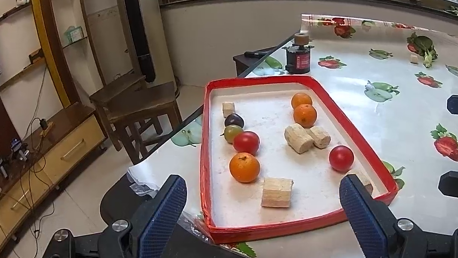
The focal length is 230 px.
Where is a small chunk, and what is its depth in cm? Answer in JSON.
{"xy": [277, 189], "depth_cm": 22.0}
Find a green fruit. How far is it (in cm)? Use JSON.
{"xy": [231, 130], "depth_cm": 31.3}
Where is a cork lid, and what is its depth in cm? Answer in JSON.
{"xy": [302, 39], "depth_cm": 49.7}
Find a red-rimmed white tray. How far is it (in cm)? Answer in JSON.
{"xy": [235, 216], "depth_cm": 22.3}
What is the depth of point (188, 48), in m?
2.04
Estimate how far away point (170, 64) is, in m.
2.03
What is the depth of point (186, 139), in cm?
33.6
